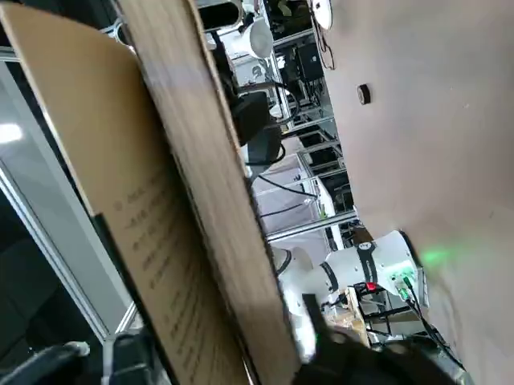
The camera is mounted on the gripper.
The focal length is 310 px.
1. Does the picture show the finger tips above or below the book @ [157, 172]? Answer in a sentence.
In the picture, the finger tips are below the book @ [157, 172].
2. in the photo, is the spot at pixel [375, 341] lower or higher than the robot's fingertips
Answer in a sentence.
The spot at pixel [375, 341] is lower in the photo.
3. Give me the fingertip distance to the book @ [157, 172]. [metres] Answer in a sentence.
The gap between the jaw tips and the book @ [157, 172] is about 0.076 metres.
